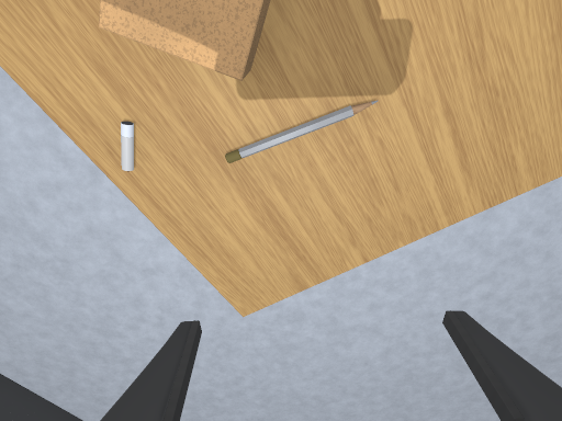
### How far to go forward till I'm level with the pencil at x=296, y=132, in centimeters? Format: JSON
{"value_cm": 20.7}

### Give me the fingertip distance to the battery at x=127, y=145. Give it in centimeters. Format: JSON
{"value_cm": 25.3}

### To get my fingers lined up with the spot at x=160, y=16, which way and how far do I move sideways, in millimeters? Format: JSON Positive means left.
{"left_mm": 76}

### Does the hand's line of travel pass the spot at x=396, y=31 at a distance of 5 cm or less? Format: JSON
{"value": false}

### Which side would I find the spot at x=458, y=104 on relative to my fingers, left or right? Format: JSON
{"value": "right"}

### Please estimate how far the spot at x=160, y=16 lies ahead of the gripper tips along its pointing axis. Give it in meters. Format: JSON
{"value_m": 0.146}

